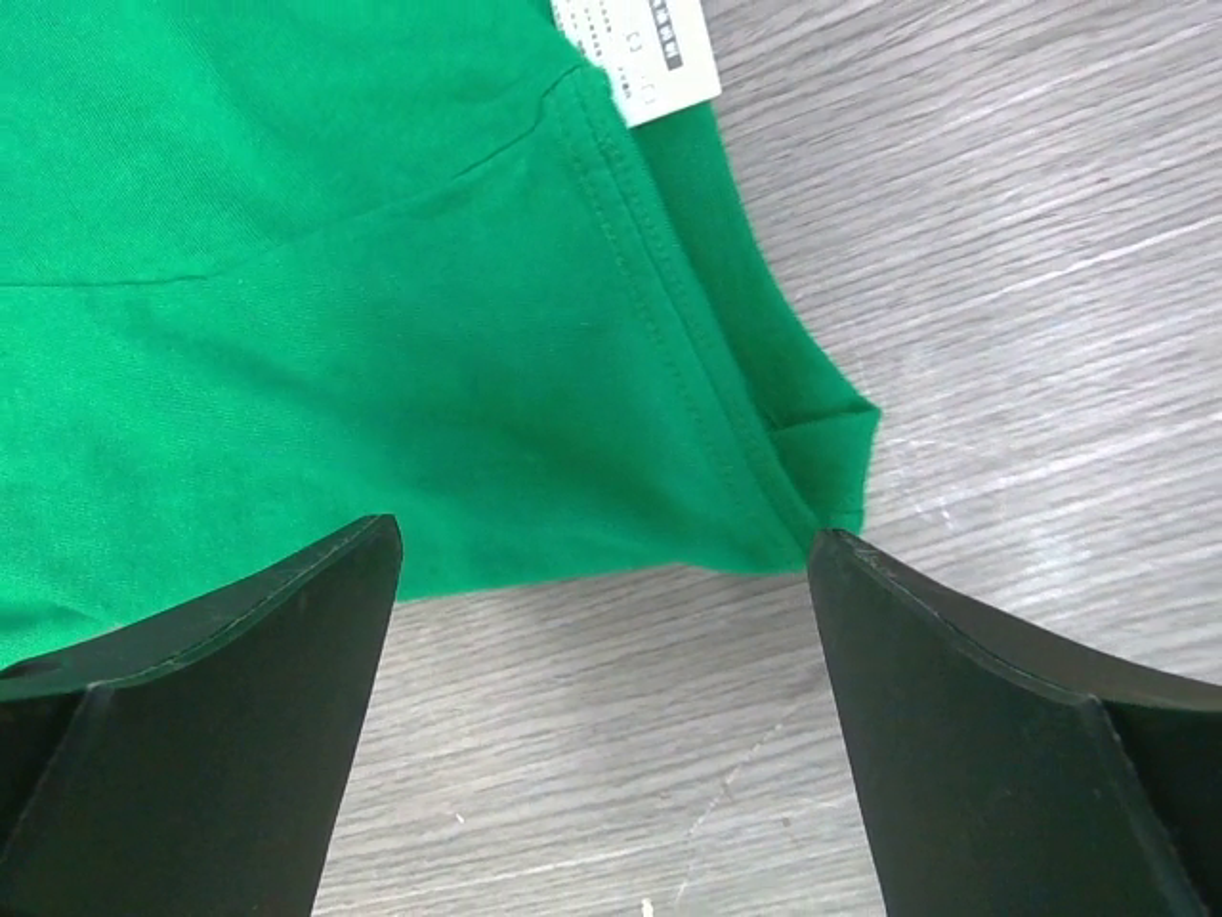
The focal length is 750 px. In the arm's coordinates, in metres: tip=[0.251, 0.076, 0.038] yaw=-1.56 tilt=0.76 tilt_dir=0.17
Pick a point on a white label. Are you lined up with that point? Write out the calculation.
White label: pixel (642, 48)
Where the gripper would land if lowered vertically: (615, 525)
Offset right in the picture ≈ 0.005 m
Offset up in the picture ≈ 0.102 m
Picture right, in the arm's axes = (cos(yaw), sin(yaw)) = (cos(-1.56), sin(-1.56)) = (0.011, -1.000)
Picture up, in the arm's axes = (-sin(yaw), cos(yaw)) = (1.000, 0.011)
Move = offset right × picture right + offset up × picture up = 0.005 × (0.011, -1.000) + 0.102 × (1.000, 0.011) = (0.102, -0.004) m
New position = tip + move = (0.251, 0.076) + (0.102, -0.004) = (0.353, 0.072) m
Distance to move = √(0.102² + (-0.004)²) = 0.102 m
Lined up (within 0.02 m)? 0.102 ≥ 0.02, so no
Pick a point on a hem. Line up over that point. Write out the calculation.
Hem: pixel (663, 310)
Where the gripper would land if lowered vertically: (615, 525)
Offset right in the picture ≈ 0.011 m
Offset up in the picture ≈ 0.048 m
Picture right, in the arm's axes = (cos(yaw), sin(yaw)) = (cos(-1.56), sin(-1.56)) = (0.011, -1.000)
Picture up, in the arm's axes = (-sin(yaw), cos(yaw)) = (1.000, 0.011)
Move = offset right × picture right + offset up × picture up = 0.011 × (0.011, -1.000) + 0.048 × (1.000, 0.011) = (0.048, -0.010) m
New position = tip + move = (0.251, 0.076) + (0.048, -0.010) = (0.299, 0.066) m
Distance to move = √(0.048² + (-0.010)²) = 0.049 m
Lined up already (within 0.02 m)? 0.049 ≥ 0.02, so no
